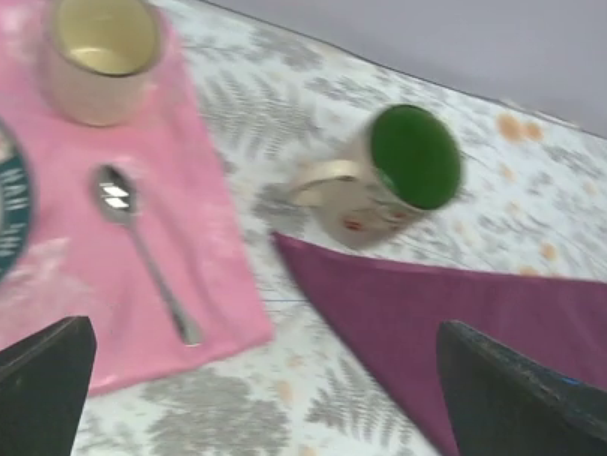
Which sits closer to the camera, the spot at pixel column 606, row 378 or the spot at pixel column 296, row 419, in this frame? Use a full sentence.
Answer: In the comparison between the spot at pixel column 606, row 378 and the spot at pixel column 296, row 419, the closer to the camera is the spot at pixel column 296, row 419.
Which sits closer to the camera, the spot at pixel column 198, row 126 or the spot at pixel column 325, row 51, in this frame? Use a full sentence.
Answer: In the comparison between the spot at pixel column 198, row 126 and the spot at pixel column 325, row 51, the closer to the camera is the spot at pixel column 198, row 126.
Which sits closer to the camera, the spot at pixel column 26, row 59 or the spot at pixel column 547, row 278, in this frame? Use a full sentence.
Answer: In the comparison between the spot at pixel column 26, row 59 and the spot at pixel column 547, row 278, the closer to the camera is the spot at pixel column 26, row 59.
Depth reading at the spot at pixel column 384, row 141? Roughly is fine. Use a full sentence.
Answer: From the lens, the spot at pixel column 384, row 141 is about 543 mm away.
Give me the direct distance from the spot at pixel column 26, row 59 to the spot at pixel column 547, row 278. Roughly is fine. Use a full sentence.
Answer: Measured point to point, the spot at pixel column 26, row 59 and the spot at pixel column 547, row 278 are 592 mm apart.
